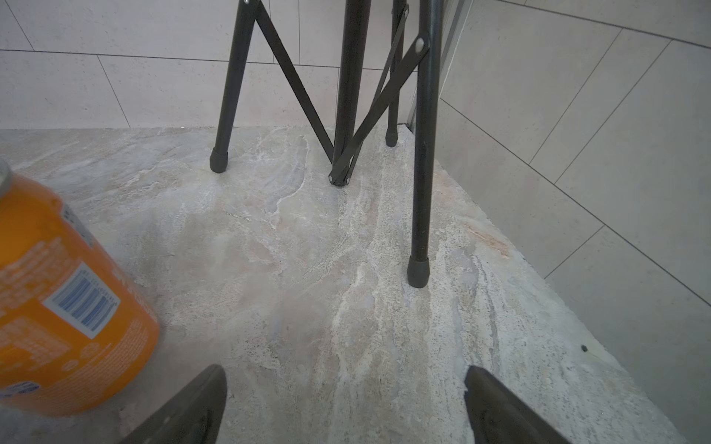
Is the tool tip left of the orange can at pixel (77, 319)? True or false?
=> false
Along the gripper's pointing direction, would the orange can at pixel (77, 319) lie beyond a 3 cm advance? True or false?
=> false
